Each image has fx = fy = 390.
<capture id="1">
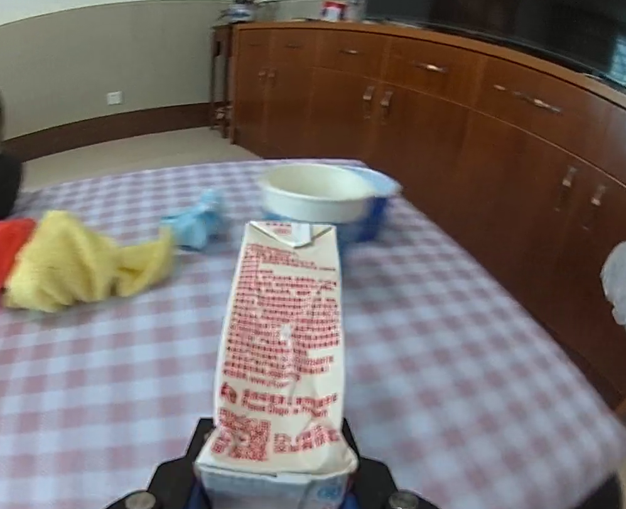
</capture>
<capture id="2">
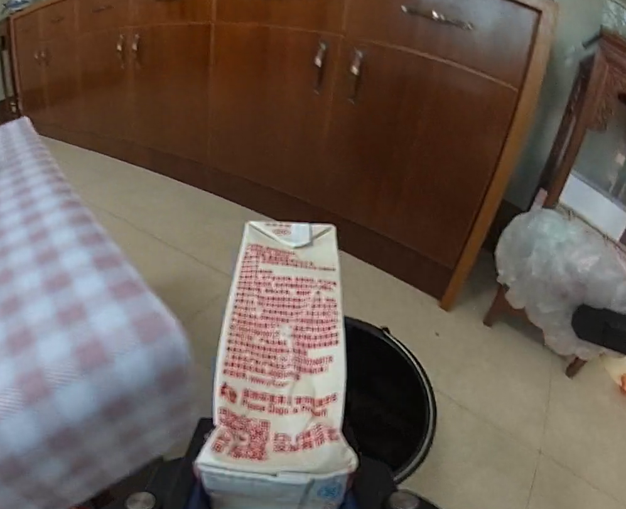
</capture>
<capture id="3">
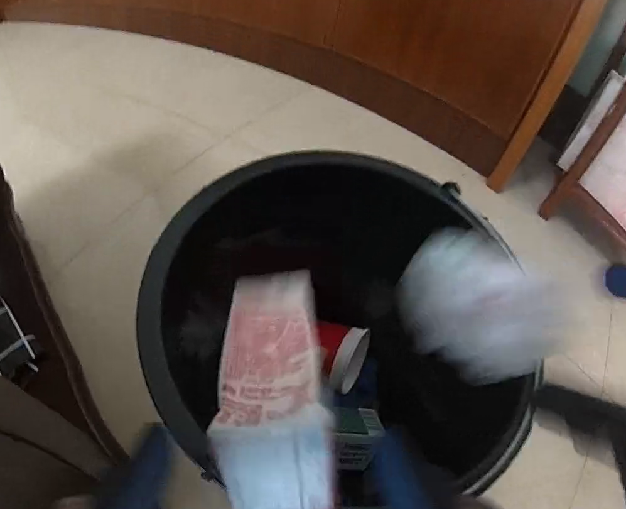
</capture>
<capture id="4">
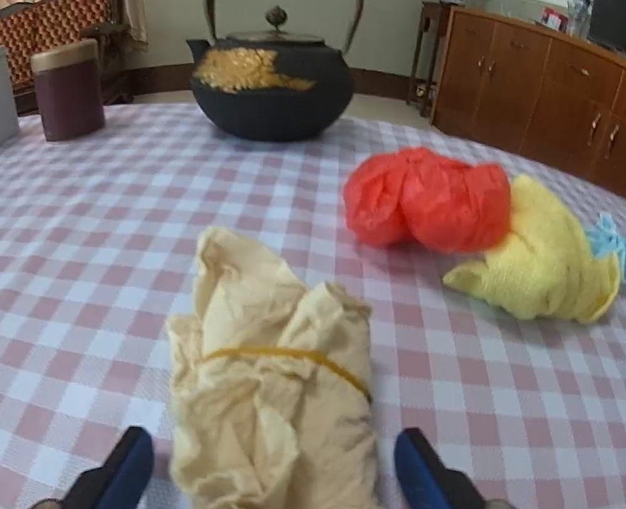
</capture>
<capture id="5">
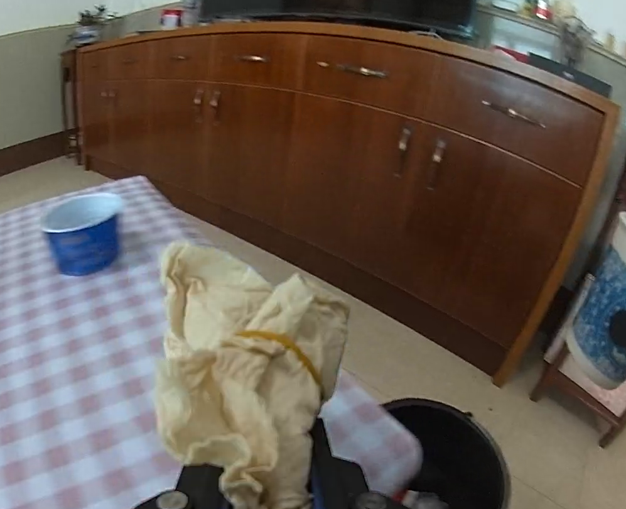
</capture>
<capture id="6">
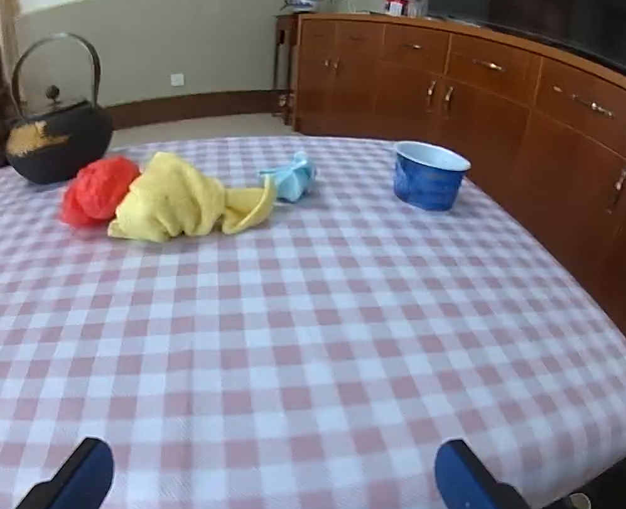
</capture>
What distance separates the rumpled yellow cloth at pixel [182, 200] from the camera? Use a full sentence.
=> The z-distance from the camera to the rumpled yellow cloth at pixel [182, 200] is 10.8 inches.
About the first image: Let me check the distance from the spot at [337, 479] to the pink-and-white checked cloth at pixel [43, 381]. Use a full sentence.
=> distance from the spot at [337, 479] to the pink-and-white checked cloth at pixel [43, 381] is roughly 7.8 inches
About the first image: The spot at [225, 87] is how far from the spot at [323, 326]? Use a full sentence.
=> A string stretched from the spot at [323, 326] to the spot at [225, 87] would measure 99.2 inches.
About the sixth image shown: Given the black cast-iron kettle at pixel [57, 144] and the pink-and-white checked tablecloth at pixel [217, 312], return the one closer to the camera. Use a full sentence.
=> Between the black cast-iron kettle at pixel [57, 144] and the pink-and-white checked tablecloth at pixel [217, 312], the lens is nearest to the pink-and-white checked tablecloth.
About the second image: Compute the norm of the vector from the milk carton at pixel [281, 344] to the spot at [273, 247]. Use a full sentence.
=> The vector from the milk carton at pixel [281, 344] to the spot at [273, 247] has a length of 1.8 inches.
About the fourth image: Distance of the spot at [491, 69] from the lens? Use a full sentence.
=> Looking through the camera, the spot at [491, 69] is about 60.3 inches away.
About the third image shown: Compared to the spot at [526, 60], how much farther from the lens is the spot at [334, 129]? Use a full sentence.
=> With the spot at [526, 60] set to zero depth, the spot at [334, 129] sits at 8.1 inches.
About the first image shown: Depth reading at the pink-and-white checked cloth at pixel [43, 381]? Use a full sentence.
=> The camera depth at the pink-and-white checked cloth at pixel [43, 381] is 7.1 inches.
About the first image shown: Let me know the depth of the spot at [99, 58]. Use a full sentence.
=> From the lens, the spot at [99, 58] is about 77.2 inches away.
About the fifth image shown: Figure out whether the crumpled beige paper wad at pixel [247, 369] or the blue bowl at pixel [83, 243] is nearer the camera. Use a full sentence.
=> Of the blue bowl at pixel [83, 243] and the crumpled beige paper wad at pixel [247, 369], nearest the camera position is the crumpled beige paper wad.
